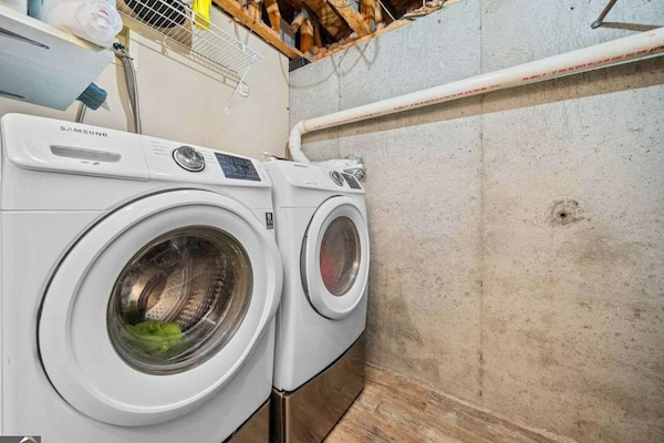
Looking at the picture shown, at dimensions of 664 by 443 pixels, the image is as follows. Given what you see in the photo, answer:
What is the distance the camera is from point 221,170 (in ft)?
2.20

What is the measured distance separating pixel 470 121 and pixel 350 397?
136 cm

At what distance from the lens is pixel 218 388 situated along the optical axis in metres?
0.61

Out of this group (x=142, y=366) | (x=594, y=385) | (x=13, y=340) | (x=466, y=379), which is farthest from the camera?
(x=466, y=379)

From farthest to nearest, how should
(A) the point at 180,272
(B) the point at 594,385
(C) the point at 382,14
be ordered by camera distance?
(C) the point at 382,14 > (B) the point at 594,385 > (A) the point at 180,272

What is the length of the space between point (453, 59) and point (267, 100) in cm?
107

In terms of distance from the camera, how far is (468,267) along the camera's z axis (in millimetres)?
1199

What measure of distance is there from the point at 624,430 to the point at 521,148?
108 centimetres

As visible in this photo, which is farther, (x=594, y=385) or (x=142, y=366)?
(x=594, y=385)

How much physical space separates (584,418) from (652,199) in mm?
829

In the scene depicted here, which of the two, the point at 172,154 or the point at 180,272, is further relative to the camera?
the point at 180,272

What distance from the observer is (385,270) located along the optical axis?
141cm

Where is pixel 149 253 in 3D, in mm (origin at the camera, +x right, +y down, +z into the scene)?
(-448, 78, 618)

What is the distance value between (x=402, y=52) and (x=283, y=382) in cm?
159

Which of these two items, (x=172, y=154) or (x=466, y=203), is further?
(x=466, y=203)

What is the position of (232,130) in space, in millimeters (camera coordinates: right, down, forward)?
(-569, -518, 1458)

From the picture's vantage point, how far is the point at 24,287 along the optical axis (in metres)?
0.40

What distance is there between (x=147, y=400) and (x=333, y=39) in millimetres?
2252

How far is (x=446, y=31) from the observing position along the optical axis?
125cm

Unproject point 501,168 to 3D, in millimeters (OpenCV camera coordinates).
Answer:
(721, -223, 1129)

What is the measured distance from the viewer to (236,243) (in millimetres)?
682

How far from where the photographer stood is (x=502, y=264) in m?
1.13

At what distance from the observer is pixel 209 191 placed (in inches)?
24.4
